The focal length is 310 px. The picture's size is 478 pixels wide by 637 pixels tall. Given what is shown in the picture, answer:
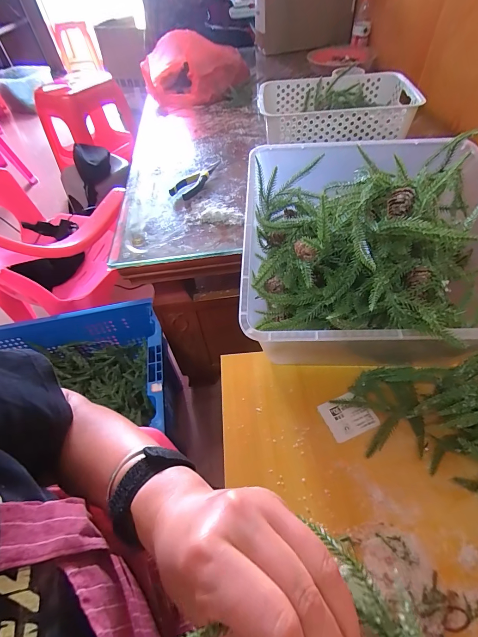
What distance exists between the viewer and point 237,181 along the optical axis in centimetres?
68.4

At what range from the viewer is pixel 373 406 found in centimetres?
38.0

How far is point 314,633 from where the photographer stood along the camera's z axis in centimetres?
12.1

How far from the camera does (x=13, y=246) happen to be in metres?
0.554

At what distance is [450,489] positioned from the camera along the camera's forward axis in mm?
322

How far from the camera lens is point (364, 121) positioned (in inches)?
24.00

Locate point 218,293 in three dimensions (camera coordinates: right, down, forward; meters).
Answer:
(-0.044, -0.053, 0.672)

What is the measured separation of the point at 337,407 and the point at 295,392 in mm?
54

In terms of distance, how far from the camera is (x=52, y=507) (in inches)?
7.67

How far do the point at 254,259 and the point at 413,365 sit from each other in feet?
0.793

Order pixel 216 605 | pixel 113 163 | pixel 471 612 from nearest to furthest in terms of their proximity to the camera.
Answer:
pixel 216 605 < pixel 471 612 < pixel 113 163

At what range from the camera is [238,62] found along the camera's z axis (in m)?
1.094

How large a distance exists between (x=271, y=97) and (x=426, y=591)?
0.907 meters

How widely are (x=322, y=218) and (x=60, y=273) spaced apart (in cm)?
87.8

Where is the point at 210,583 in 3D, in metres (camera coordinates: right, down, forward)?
(-0.011, 0.102, 0.121)

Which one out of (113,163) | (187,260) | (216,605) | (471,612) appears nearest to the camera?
(216,605)

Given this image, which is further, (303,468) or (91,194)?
(91,194)

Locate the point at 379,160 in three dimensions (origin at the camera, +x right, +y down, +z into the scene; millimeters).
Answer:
(199, -223, 441)

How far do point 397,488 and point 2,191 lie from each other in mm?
1206

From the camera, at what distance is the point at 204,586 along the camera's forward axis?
0.398 ft

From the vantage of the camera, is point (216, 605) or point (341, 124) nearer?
point (216, 605)

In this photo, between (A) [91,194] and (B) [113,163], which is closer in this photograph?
(A) [91,194]

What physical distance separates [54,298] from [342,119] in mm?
801
